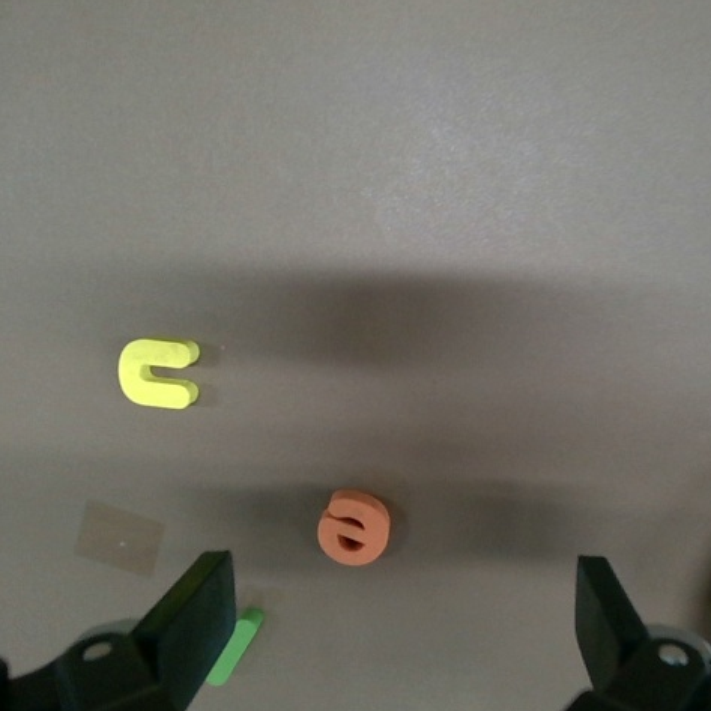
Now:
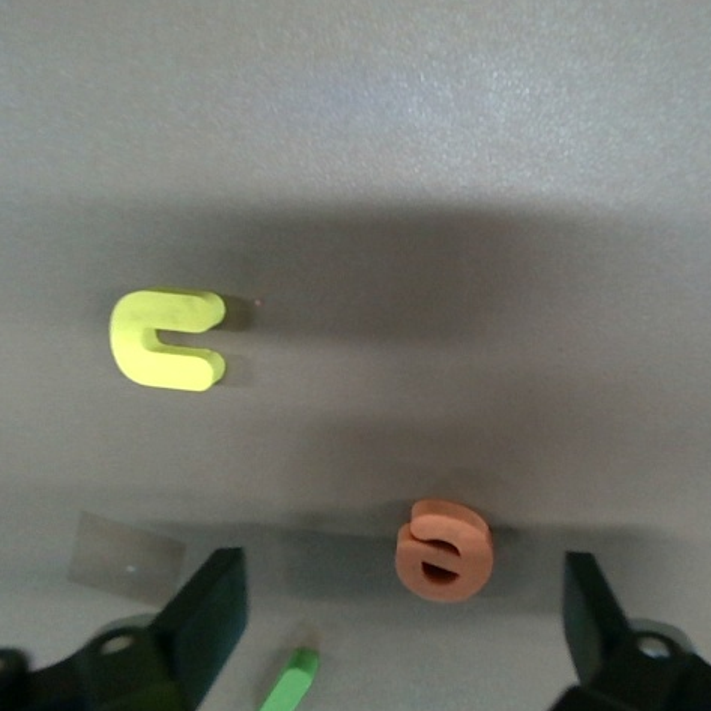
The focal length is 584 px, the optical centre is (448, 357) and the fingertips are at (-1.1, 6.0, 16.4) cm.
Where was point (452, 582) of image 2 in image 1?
[359, 550]
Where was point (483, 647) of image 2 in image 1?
[386, 601]
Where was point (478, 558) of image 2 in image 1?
[378, 531]
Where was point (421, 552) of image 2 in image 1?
[336, 526]
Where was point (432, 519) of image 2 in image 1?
[344, 502]
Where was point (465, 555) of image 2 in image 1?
[368, 529]
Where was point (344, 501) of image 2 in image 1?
[282, 488]
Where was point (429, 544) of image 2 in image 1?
[342, 521]
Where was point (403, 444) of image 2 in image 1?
[326, 447]
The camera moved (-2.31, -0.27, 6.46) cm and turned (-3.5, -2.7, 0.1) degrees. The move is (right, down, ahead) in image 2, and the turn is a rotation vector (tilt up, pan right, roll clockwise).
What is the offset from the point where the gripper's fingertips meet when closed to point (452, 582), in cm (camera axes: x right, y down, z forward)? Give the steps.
Same point in image 1: (359, 550)
Lens distortion: small
With the camera's turn undone = (359, 550) rotated by (3.5, 2.7, -0.1) degrees = (389, 510)
Disparity in y = 510 - 582 = -72 px
Pixels from centre = 510 - 357 = 153 px
Depth = (focal length * move down - pixels from centre * move ahead) / disparity = (584 * (-0.27) - 153 * 6.46) / (-72) = (-157.68 - 988.38) / (-72) = -1146.06 / (-72) = 15.9 cm
Right of the camera = (x - centre x) * depth / focal length = (452 - 448) * 15.9 / 584 = 0.1 cm
Down from the camera = (y - centre y) * depth / focal length = (582 - 357) * 15.9 / 584 = 6.1 cm
From the fingertips = (right, down, depth) - fingertips = (0.1, 6.1, 15.9) - (-1.1, 6.0, 16.4) = (1.2, 0.1, -0.5) cm
Would the fingertips close on that exact spot? yes
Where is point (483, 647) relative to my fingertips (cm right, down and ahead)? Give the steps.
Same point in image 1: (386, 601)
Lens distortion: small
With the camera's turn undone = (386, 601) rotated by (3.5, 2.7, -0.1) degrees = (415, 559)
Disparity in y = 559 - 647 = -88 px
Pixels from centre = 559 - 357 = 202 px
Depth = (focal length * move down - pixels from centre * move ahead) / disparity = (584 * (-0.27) - 202 * 6.46) / (-88) = (-157.68 - 1304.92) / (-88) = -1462.6 / (-88) = 16.6 cm
Right of the camera = (x - centre x) * depth / focal length = (483 - 448) * 16.6 / 584 = 1.0 cm
Down from the camera = (y - centre y) * depth / focal length = (647 - 357) * 16.6 / 584 = 8.2 cm
From the fingertips = (right, down, depth) - fingertips = (1.0, 8.2, 16.6) - (-1.1, 6.0, 16.4) = (2.1, 2.2, 0.2) cm
Would the fingertips close on that exact spot? no
